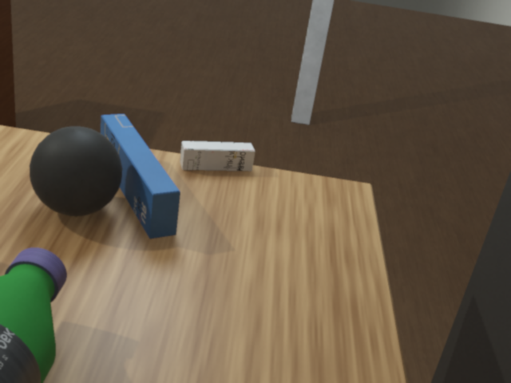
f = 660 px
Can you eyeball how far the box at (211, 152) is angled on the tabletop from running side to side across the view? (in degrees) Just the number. 13
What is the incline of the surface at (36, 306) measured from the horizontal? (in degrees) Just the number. 49
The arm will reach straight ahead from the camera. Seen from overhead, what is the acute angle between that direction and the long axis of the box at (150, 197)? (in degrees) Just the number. 31
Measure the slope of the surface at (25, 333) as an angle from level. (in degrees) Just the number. 48
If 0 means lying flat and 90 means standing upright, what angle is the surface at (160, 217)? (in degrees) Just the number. 90
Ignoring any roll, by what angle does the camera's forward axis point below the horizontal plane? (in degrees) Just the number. 29
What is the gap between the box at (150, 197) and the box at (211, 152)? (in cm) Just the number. 3.9
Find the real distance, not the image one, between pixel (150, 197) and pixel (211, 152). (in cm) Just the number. 11.6
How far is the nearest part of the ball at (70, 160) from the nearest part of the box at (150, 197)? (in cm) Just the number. 0.7
